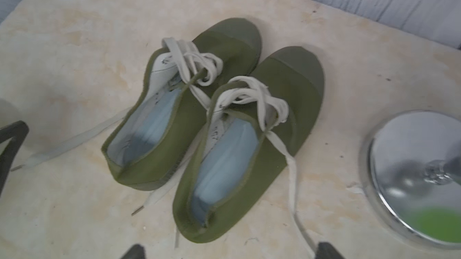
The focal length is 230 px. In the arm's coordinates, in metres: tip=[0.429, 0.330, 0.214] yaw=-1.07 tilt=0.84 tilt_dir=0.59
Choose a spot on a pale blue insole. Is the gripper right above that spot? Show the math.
Pale blue insole: pixel (225, 163)
Going straight down, the gripper lands at: (250, 222)
Offset right in the picture ≈ -0.028 m
Offset up in the picture ≈ 0.063 m
Picture right, in the arm's axes = (cos(yaw), sin(yaw)) = (cos(-1.07), sin(-1.07)) = (0.480, -0.877)
Picture up, in the arm's axes = (-sin(yaw), cos(yaw)) = (0.877, 0.480)
Move = offset right · picture right + offset up · picture up = -0.028 · (0.480, -0.877) + 0.063 · (0.877, 0.480) = (0.042, 0.055) m
Goal = tip + move = (0.429, 0.330) + (0.042, 0.055) = (0.471, 0.385) m
Length of the move = √(0.042² + 0.055²) = 0.069 m
Lined up (within 0.02 m)? 0.069 ≥ 0.02, so no
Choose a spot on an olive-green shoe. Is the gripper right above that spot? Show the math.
Olive-green shoe: pixel (189, 67)
Going straight down, the gripper lands at: (250, 222)
Offset right in the picture ≈ -0.062 m
Offset up in the picture ≈ 0.150 m
Picture right, in the arm's axes = (cos(yaw), sin(yaw)) = (cos(-1.07), sin(-1.07)) = (0.480, -0.877)
Picture up, in the arm's axes = (-sin(yaw), cos(yaw)) = (0.877, 0.480)
Move = offset right · picture right + offset up · picture up = -0.062 · (0.480, -0.877) + 0.150 · (0.877, 0.480) = (0.102, 0.126) m
Goal = tip + move = (0.429, 0.330) + (0.102, 0.126) = (0.531, 0.456) m
Length of the move = √(0.102² + 0.126²) = 0.162 m
Lined up (within 0.02 m)? 0.162 ≥ 0.02, so no
